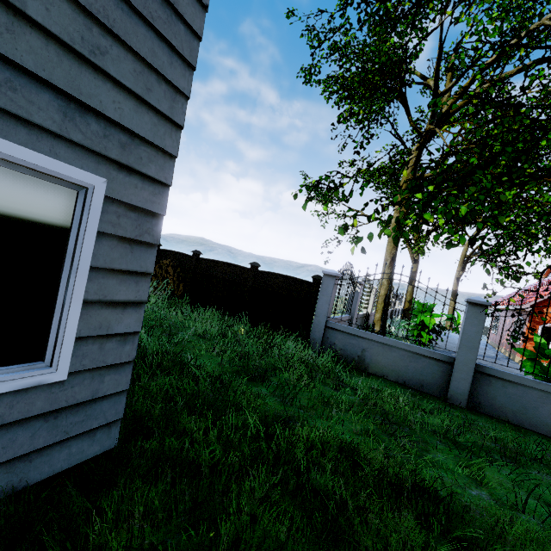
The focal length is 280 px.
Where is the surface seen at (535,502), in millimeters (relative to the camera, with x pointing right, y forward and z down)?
(2971, 3143, 2588)

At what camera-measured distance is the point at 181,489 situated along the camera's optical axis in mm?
2207

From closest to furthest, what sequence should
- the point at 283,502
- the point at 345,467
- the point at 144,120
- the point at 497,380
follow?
the point at 144,120 < the point at 283,502 < the point at 345,467 < the point at 497,380

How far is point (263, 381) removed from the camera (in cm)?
475

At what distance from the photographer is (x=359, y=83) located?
3791mm

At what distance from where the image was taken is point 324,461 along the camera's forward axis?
2.97m

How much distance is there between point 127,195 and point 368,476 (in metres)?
3.55

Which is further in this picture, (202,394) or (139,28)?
(202,394)

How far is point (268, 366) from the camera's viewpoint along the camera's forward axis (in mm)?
5711

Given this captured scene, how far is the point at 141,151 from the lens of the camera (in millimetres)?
2055

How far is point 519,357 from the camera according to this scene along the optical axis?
51.8ft

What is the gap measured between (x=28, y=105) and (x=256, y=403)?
12.4 ft

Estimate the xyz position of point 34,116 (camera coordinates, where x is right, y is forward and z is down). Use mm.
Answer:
(-1318, 1504, -867)

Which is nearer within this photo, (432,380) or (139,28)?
(139,28)

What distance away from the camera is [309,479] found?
2746mm

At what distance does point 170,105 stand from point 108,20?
0.56 m

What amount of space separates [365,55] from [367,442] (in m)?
13.0

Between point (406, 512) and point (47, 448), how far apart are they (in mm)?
2932

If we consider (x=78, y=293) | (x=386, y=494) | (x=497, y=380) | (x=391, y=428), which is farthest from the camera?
(x=497, y=380)

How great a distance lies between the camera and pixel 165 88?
2123 mm

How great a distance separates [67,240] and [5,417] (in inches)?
44.2

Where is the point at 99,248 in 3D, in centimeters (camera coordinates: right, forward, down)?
(-123, 193, -19)

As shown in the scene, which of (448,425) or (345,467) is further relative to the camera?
(448,425)
